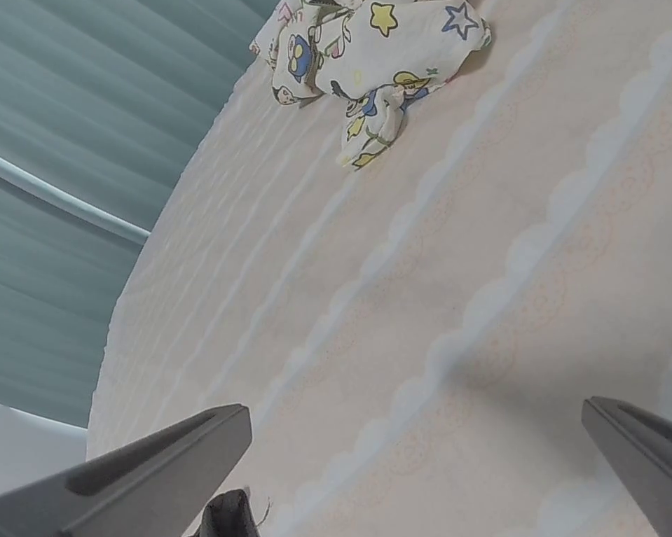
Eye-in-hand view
The point at column 478, row 138 appears at a camera distance of 17.6 cm.
Of the two, the point at column 442, row 509 and the point at column 634, row 528, the one nearest the camera is the point at column 634, row 528.
The z-distance from the camera to the point at column 641, row 211 is 9.9 cm.
Straight-line distance, the point at column 552, row 169 to the point at column 380, row 507: 16.9 cm.
Measured from the camera, the point at column 380, row 507 is 14.9 cm away.
